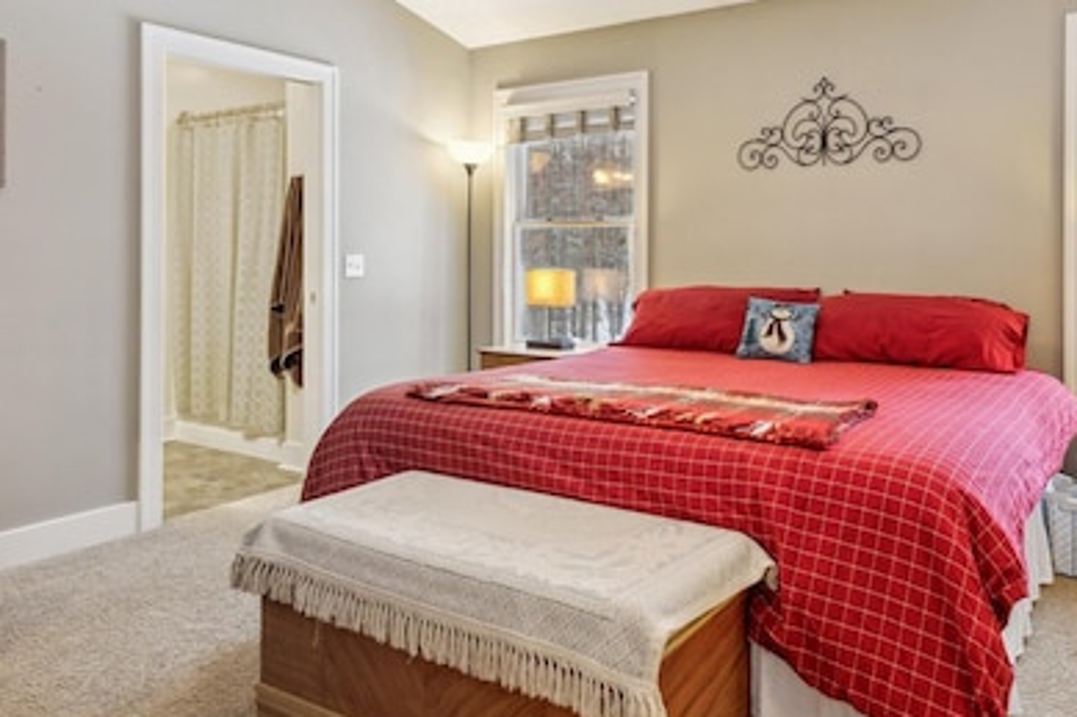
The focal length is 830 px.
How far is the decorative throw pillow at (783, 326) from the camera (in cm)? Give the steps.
Endpoints: (742, 326), (815, 333)
True size ≈ 31.6 cm
Size in the image = √((815 − 742)² + (333 − 326)²) = 73 px
Distance = focal length × true size ÷ size in the image = 830 × 31.6 ÷ 73 = 359.3 cm
